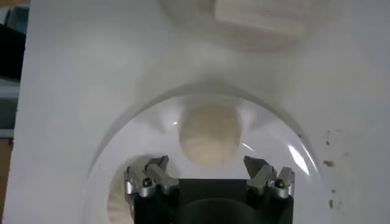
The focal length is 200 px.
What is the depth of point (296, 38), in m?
0.308
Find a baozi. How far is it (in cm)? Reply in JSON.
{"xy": [211, 133], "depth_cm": 25.1}
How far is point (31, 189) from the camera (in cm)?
26.5
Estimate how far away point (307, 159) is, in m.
0.270
